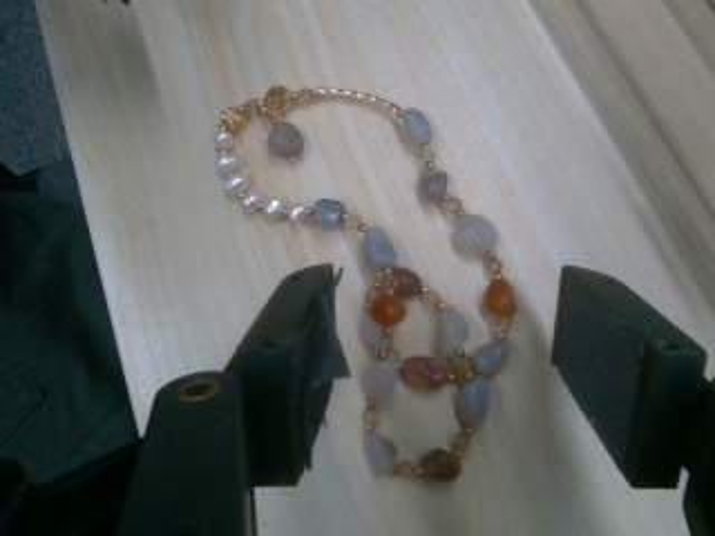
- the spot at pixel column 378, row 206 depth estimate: 13cm
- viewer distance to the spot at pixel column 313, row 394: 8cm
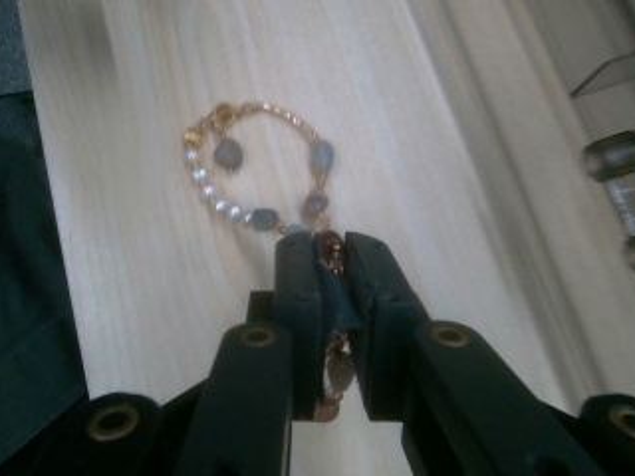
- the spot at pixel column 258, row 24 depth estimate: 16cm
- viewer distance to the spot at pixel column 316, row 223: 14cm
